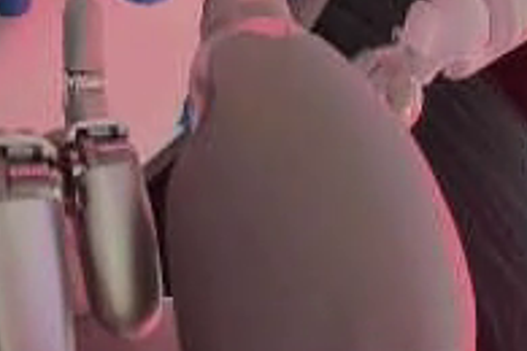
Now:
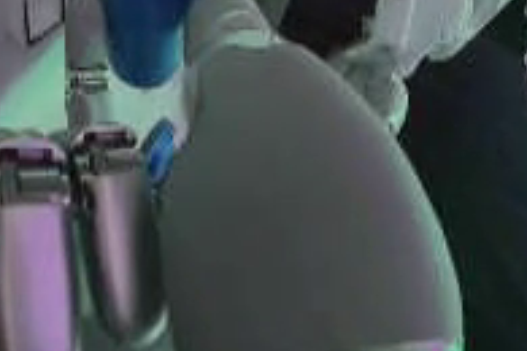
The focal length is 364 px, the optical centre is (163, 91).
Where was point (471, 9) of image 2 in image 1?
[486, 39]
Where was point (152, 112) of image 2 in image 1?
hidden
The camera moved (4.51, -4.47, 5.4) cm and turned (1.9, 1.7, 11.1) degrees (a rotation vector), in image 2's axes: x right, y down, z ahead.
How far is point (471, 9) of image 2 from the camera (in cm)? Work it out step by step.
In image 1: (486, 39)
Lens distortion: too large to triangulate
Depth ≈ 30.0 cm
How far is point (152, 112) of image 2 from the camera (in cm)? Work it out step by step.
In image 1: hidden, so can't triangulate
Depth ≈ 30.6 cm
